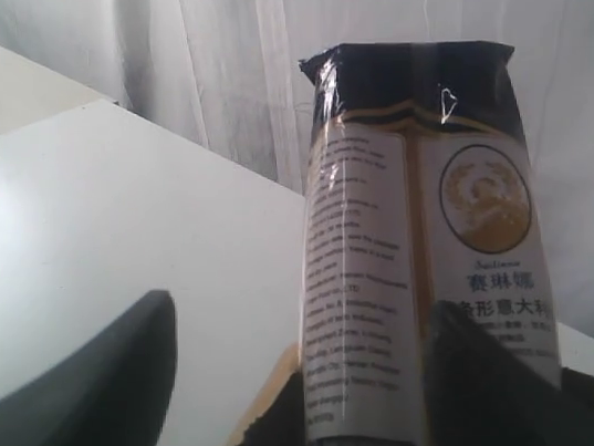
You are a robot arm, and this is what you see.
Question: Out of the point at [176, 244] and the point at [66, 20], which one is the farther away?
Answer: That would be the point at [66, 20].

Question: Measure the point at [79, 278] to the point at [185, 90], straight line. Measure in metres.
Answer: Around 0.423 m.

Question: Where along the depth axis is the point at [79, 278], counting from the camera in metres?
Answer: The camera is 0.632 m from the point at [79, 278].

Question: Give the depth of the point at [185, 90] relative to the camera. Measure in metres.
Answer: Estimated at 0.933 m.

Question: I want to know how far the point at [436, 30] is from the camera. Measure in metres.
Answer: Its depth is about 0.555 m.

